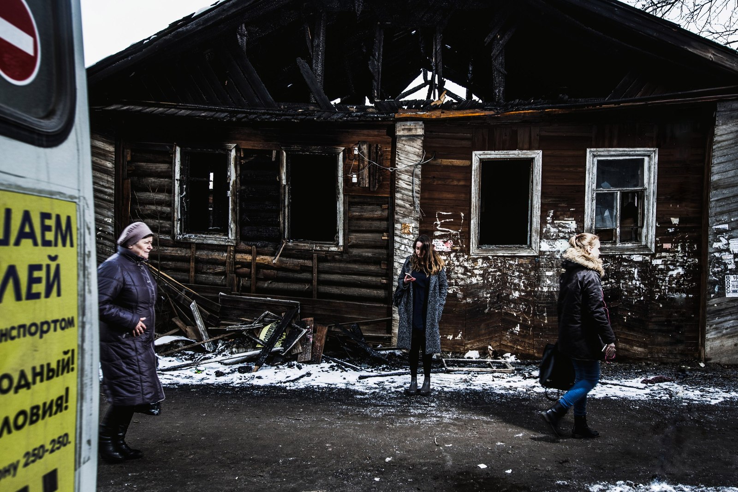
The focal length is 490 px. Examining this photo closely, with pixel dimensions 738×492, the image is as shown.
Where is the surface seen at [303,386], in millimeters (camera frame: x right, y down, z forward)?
(-842, 1806, 6320)

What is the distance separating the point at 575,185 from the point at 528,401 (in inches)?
143

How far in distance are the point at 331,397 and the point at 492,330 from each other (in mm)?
3111

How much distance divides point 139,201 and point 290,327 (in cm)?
360

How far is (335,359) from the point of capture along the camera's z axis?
7.46 meters

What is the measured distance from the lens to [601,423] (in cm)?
504

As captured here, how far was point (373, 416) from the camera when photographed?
5199mm

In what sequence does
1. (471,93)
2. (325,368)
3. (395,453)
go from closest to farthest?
(395,453)
(325,368)
(471,93)

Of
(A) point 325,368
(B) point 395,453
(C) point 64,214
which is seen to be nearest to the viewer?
(C) point 64,214

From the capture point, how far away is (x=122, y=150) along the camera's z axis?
8492 millimetres

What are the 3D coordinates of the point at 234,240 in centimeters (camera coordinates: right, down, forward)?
(-230, -9, 838)

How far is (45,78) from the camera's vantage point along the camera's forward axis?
1.67 m

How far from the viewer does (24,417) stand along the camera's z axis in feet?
4.77

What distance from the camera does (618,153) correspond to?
298 inches

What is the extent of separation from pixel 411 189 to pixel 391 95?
305 inches

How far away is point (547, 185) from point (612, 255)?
4.79ft

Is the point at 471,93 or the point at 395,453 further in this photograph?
the point at 471,93

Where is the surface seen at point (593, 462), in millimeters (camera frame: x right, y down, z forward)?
(1875, 1805, 4094)

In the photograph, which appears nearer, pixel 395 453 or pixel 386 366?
pixel 395 453

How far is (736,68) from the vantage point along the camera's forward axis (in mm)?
6844

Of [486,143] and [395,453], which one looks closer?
[395,453]

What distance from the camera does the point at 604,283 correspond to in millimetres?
7527

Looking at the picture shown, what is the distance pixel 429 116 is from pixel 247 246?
3.71 metres
